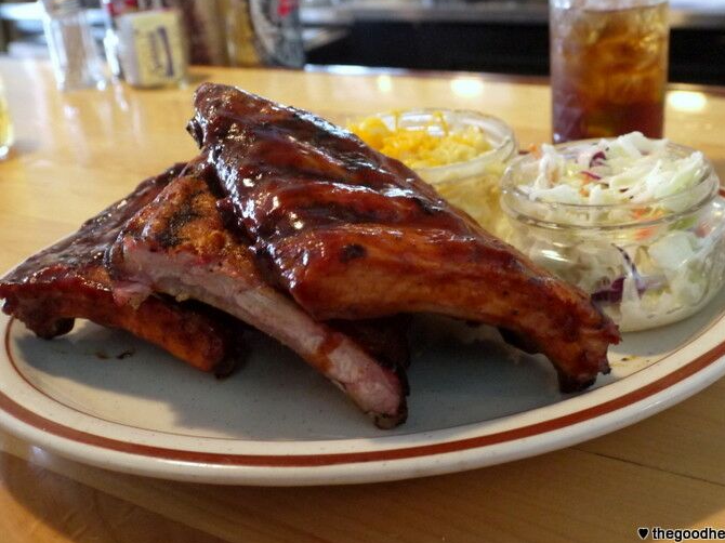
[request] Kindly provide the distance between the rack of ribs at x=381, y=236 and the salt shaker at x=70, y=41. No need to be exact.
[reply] ~26 in
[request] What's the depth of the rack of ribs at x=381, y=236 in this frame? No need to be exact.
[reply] 21 in.
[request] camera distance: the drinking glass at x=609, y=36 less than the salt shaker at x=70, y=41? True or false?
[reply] True.
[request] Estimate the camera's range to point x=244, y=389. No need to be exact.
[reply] Close to 22 in.
